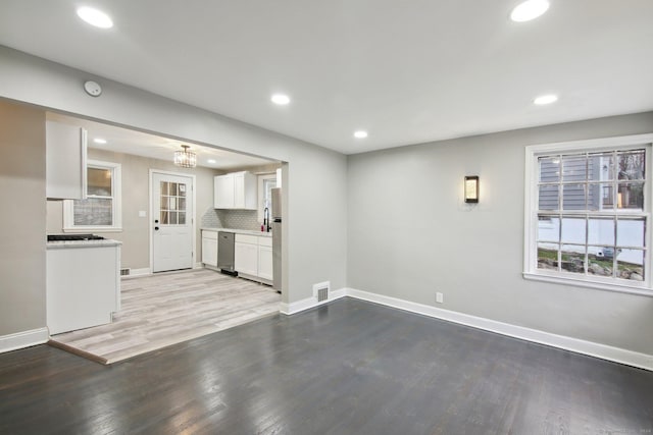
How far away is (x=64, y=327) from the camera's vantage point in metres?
3.23

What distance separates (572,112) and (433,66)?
6.08 ft

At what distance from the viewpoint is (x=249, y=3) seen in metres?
1.48

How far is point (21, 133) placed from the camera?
2881mm

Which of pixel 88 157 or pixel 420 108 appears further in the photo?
pixel 88 157

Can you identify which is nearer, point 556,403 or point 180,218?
point 556,403

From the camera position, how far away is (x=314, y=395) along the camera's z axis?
2.23 metres

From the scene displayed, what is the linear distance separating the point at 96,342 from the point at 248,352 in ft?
5.26

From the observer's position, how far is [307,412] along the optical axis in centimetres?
204

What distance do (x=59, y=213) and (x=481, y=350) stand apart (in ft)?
22.4

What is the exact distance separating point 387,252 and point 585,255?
2311 mm

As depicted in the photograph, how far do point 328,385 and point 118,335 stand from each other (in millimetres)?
2419

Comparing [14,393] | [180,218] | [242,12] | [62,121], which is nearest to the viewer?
[242,12]

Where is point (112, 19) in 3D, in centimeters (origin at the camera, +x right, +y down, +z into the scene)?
(-118, -110, 162)

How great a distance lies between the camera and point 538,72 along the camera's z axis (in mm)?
2133

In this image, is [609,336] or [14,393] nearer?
[14,393]

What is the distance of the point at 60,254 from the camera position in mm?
3182

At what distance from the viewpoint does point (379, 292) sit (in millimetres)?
4625

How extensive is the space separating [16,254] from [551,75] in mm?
4922

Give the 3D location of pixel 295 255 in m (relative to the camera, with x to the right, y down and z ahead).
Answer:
(-0.44, 0.53, 4.11)

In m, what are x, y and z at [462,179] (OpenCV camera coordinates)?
(1.79, -0.50, 3.85)

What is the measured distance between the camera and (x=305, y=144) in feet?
13.9

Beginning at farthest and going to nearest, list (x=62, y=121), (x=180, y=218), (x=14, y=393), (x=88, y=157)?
(x=180, y=218) → (x=88, y=157) → (x=62, y=121) → (x=14, y=393)
